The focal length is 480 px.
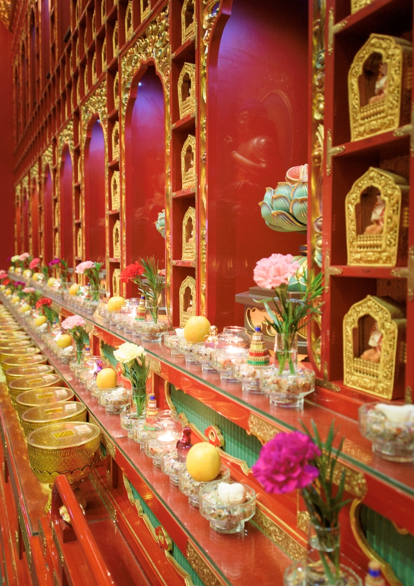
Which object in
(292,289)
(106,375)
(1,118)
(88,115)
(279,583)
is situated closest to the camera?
(279,583)

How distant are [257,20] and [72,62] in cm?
262

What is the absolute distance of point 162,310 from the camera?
2.31 m

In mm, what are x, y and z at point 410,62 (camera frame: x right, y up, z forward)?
(370, 420, 871)

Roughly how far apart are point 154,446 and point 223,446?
0.22 metres

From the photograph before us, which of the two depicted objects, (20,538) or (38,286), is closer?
(20,538)

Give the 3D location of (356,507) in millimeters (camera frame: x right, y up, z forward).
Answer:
(273, -390, 870)

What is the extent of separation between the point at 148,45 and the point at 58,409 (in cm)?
167

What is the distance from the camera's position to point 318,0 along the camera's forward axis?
1.06 m

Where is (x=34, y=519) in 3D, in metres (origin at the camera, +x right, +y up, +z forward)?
(-0.62, -0.81, 1.71)

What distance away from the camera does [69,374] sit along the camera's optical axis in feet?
8.61

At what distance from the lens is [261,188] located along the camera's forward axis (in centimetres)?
177

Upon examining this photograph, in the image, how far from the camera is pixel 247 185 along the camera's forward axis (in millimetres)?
1744

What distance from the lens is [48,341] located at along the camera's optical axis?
321 cm

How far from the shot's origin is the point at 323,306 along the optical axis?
3.49ft

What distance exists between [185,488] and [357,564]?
19.5 inches

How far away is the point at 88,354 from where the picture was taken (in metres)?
2.71

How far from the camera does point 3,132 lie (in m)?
9.26

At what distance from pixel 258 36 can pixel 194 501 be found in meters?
1.58

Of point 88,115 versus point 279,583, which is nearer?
point 279,583

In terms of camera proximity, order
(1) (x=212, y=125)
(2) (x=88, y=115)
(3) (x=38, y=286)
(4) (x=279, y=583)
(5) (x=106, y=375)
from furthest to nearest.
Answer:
(3) (x=38, y=286), (2) (x=88, y=115), (5) (x=106, y=375), (1) (x=212, y=125), (4) (x=279, y=583)

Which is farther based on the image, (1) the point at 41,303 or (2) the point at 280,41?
(1) the point at 41,303

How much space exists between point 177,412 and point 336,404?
88 centimetres
